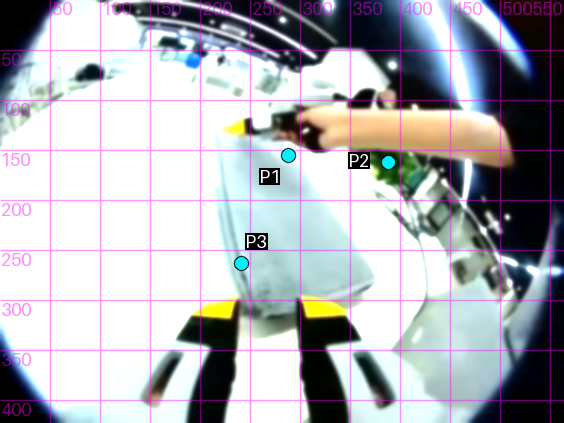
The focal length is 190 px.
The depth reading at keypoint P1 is 37 cm.
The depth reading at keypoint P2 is 70 cm.
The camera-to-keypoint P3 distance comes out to 15 cm.
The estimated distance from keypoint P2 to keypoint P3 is 81 cm.
